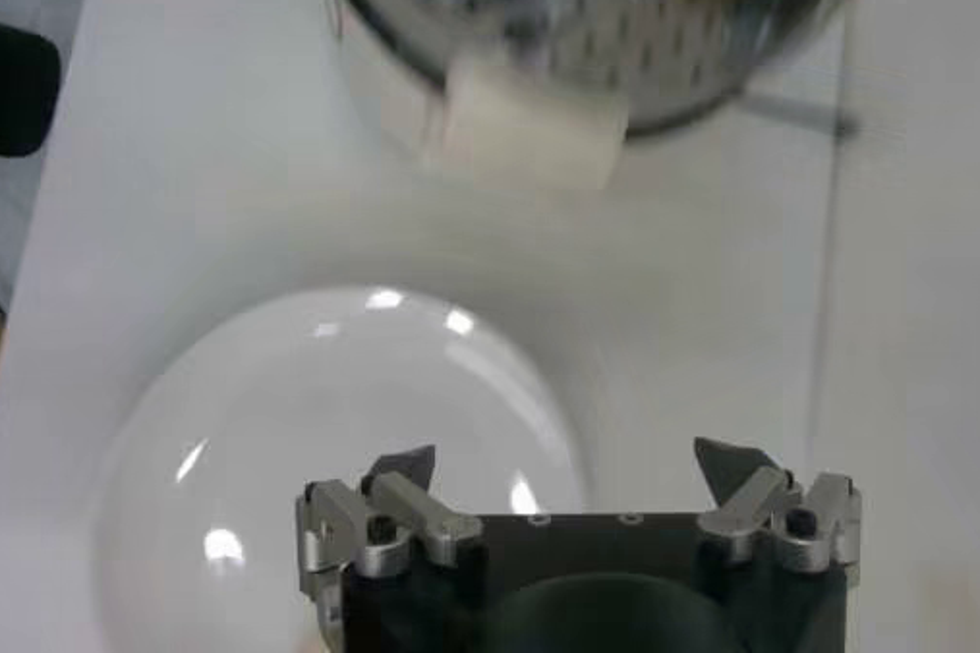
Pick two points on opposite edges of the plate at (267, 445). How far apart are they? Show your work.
Real size: about 29.3 cm
Opposite edges: (102, 569), (522, 355)
Size in the image = sqrt((522 - 102)^2 + (569 - 355)^2) = 471 px
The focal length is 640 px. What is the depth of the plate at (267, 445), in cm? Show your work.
Distance = focal length * real size / size in the image = 640 * 29.3 / 471 = 39.8 cm
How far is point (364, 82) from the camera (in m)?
0.46
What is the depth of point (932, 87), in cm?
46.4
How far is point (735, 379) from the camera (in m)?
0.52
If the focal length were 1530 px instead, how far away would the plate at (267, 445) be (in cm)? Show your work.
Distance = focal length * real size / size in the image = 1530 * 29.3 / 471 = 95.2 cm
